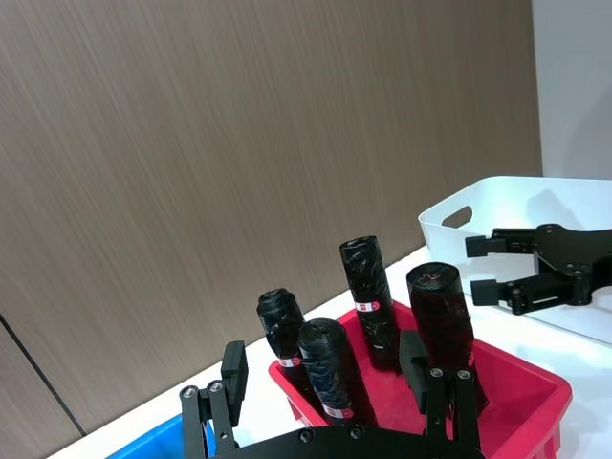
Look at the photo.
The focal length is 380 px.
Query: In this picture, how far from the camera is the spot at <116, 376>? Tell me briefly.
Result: Somewhere near 52.2 centimeters.
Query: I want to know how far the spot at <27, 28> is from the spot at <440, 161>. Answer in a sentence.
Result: It comes to 64.9 centimeters.
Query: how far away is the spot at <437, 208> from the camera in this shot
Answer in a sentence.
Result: The spot at <437, 208> sits about 59.9 centimeters away.
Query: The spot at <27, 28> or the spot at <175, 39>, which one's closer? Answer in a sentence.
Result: I'd say the spot at <27, 28>.
